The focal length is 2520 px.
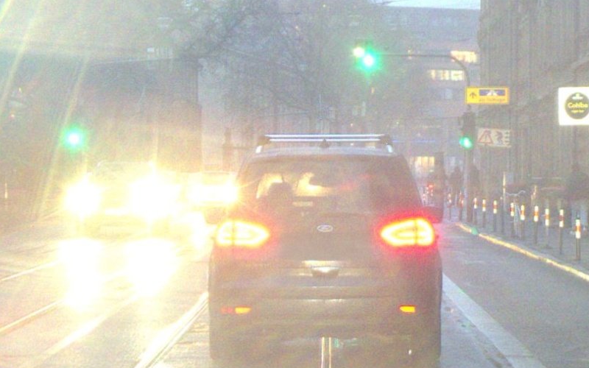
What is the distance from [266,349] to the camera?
18868mm

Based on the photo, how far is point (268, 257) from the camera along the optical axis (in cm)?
1892

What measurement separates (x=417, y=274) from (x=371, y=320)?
482 mm

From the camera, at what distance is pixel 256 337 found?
1890 cm

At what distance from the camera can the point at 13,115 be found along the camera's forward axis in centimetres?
6157

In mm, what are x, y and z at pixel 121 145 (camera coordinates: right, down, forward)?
(-1291, -288, 18823)

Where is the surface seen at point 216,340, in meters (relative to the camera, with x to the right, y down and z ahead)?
(-0.59, 1.17, 18.91)

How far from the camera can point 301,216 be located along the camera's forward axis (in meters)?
19.0

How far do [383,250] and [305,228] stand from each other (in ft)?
2.02

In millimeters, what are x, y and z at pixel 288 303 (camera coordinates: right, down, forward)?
(-40, 887, 18858)

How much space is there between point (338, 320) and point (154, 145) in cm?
189

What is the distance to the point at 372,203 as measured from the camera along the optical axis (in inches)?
742

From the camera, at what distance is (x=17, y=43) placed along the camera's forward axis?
61.3m

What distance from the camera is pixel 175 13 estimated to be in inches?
1762

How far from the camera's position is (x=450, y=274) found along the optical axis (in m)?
18.8

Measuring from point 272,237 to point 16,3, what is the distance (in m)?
42.9

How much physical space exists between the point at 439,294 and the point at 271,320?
128cm
